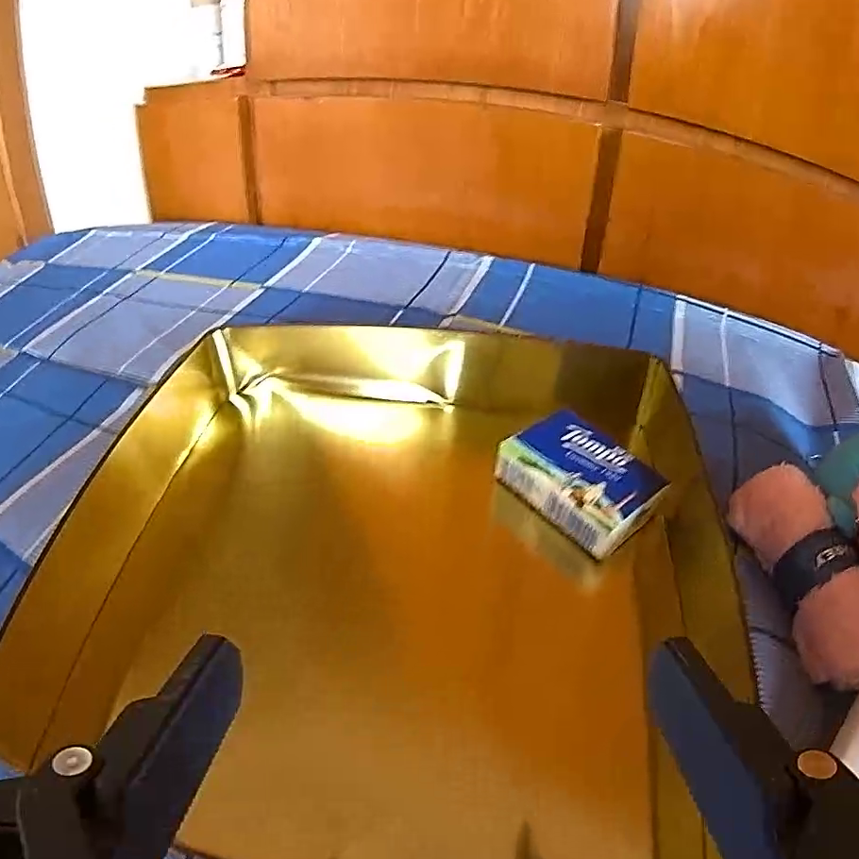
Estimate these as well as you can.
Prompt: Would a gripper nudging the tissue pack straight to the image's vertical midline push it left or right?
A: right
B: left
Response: B

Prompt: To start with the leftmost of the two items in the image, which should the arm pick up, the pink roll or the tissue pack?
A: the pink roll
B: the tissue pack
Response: B

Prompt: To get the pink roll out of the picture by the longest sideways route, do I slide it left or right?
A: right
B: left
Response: B

